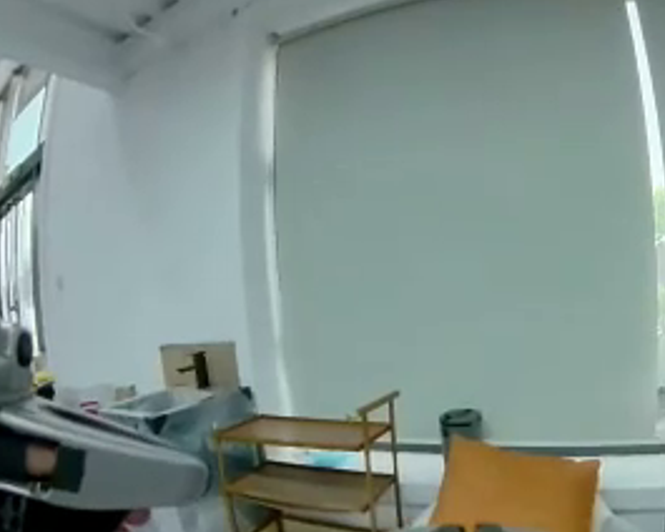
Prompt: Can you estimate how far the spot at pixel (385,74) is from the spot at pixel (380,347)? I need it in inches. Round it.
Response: About 49 inches, straight-line.

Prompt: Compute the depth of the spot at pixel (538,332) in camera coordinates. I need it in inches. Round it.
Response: I'd say 50 inches.

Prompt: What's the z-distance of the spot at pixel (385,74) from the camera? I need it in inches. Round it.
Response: Roughly 68 inches.

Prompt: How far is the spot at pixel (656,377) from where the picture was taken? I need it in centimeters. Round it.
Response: That's 101 centimeters.

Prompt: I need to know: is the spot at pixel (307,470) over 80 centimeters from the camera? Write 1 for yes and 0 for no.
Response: 1

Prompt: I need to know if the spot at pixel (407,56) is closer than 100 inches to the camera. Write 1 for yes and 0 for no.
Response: 1

